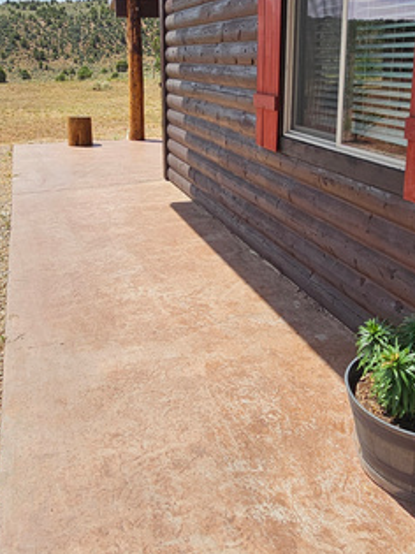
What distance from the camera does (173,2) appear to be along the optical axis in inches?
216

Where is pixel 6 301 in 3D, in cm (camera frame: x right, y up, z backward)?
(-141, -14, -383)

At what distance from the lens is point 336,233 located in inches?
121

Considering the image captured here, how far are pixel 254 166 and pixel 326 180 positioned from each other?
3.55ft

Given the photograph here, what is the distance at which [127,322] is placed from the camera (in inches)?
126

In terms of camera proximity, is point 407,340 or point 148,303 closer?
point 407,340

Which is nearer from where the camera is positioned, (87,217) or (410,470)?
(410,470)

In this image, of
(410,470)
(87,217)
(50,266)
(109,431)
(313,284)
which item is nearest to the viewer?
(410,470)

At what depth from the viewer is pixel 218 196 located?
4.90 m

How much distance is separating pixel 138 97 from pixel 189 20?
437 centimetres

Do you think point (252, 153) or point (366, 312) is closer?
point (366, 312)

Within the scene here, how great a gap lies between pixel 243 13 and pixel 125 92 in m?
17.0

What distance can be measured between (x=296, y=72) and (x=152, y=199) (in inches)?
108

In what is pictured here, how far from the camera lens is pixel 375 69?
103 inches

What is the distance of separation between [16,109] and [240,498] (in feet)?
52.1

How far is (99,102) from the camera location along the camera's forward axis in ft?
55.2

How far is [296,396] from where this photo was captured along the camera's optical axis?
8.48ft

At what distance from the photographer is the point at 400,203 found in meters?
2.51

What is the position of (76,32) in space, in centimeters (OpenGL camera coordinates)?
(-1112, 2077, -4266)

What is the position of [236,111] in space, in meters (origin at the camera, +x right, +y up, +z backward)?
(0.23, 1.37, -4.27)

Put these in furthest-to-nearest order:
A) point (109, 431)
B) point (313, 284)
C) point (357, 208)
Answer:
point (313, 284), point (357, 208), point (109, 431)

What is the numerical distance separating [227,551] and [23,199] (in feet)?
15.9

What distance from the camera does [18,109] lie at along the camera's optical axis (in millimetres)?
15565
